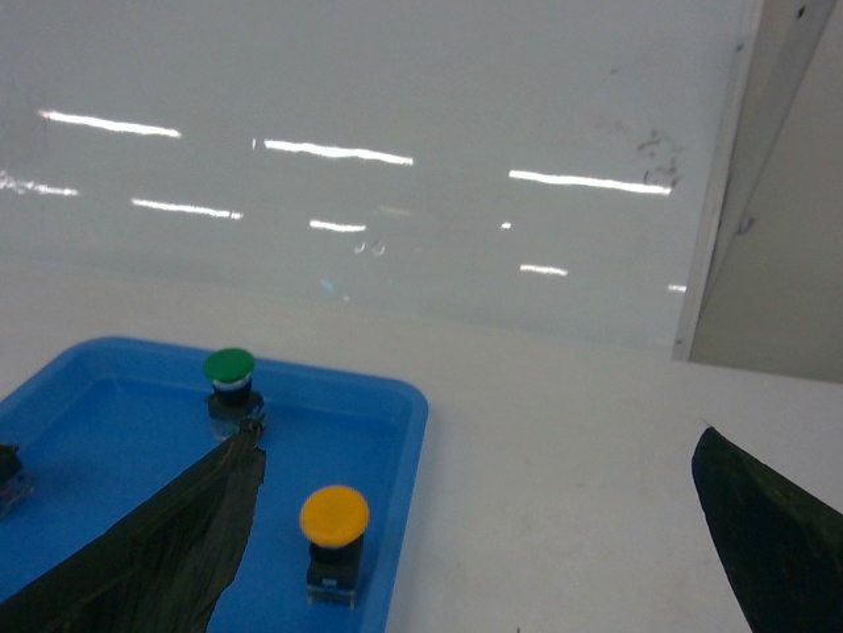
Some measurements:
Vertical direction from the gripper axis to the yellow button at 335,513 in wrist view:
Down
lateral gap from the gripper to the yellow button at 335,513:
Left: 6.4 cm
depth of the yellow button at 335,513:
29.6 cm
